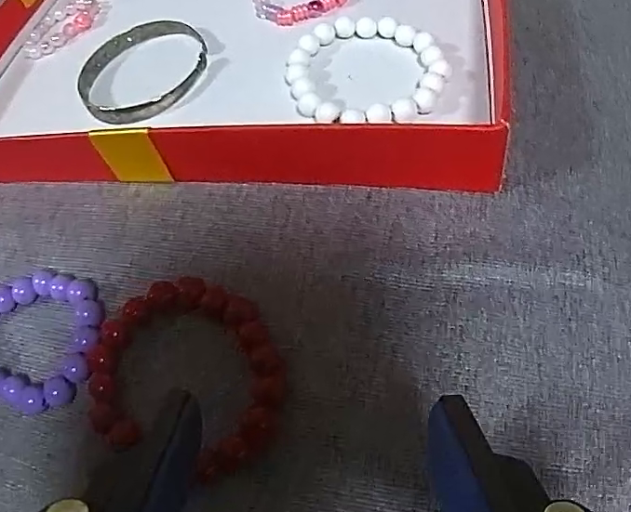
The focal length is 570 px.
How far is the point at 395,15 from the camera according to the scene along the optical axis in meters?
0.241

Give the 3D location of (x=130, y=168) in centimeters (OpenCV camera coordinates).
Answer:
(-6.9, -3.2, 20.3)

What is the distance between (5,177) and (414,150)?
0.572 ft

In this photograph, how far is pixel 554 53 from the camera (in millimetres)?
224

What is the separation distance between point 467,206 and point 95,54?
18.6 cm

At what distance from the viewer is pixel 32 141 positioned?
19.8cm

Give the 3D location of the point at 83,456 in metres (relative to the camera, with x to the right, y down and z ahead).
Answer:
(-0.069, 0.060, 0.153)

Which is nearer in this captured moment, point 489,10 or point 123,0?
point 489,10

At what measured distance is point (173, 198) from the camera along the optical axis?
8.00 inches

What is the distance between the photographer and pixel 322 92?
0.215 meters

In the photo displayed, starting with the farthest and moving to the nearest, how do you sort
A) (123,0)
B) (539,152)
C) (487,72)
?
(123,0) > (487,72) > (539,152)

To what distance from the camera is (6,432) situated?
16.1 centimetres

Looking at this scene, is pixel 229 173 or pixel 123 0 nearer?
pixel 229 173

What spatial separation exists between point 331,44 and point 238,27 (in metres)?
0.050

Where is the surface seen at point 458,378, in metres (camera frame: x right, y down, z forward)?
(0.039, 0.034, 0.152)

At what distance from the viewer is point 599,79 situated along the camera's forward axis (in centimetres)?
21.3

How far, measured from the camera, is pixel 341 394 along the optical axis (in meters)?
0.154

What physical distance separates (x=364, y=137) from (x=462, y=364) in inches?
2.89

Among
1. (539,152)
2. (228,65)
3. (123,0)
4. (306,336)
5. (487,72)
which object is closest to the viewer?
(306,336)

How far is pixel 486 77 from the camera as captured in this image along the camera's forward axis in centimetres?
21.3

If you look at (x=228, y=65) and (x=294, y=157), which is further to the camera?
(x=228, y=65)

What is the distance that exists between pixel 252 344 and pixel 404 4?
0.575ft

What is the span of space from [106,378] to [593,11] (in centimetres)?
26.7
